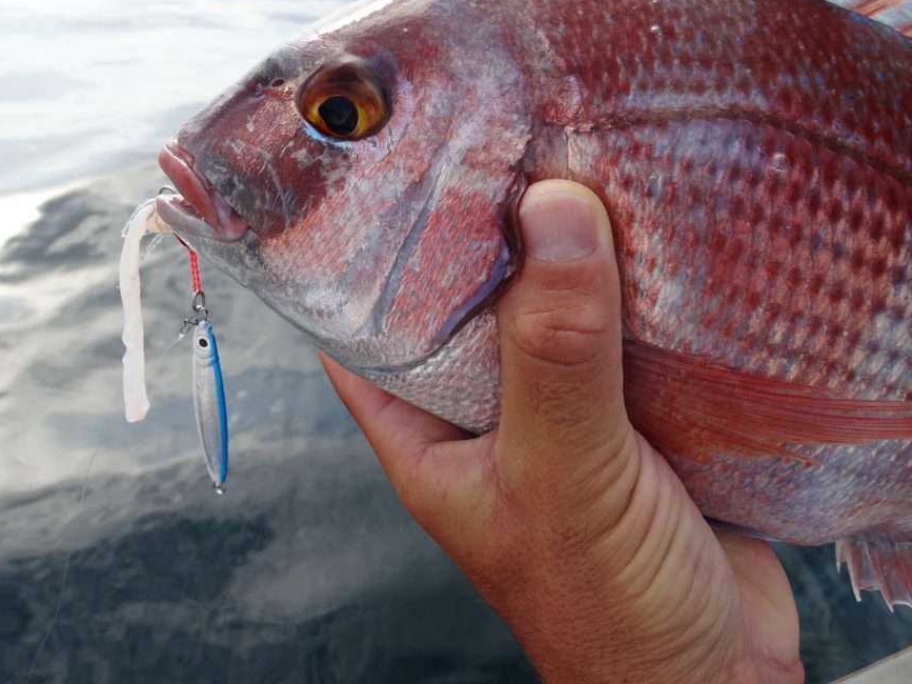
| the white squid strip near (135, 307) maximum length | 1.9 inches |
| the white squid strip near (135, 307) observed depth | 10.2 inches |
